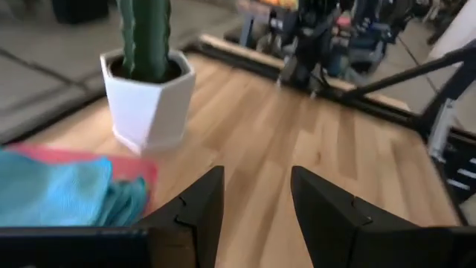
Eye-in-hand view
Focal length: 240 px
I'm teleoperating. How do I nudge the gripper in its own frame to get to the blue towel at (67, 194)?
left: 7.1 inches, then down: 3.1 inches, then forward: 4.1 inches
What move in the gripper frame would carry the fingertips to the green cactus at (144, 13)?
left: 5.2 inches, then up: 3.9 inches, then forward: 9.5 inches
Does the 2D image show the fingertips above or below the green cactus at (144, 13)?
below
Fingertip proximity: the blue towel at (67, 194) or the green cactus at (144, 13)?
the blue towel
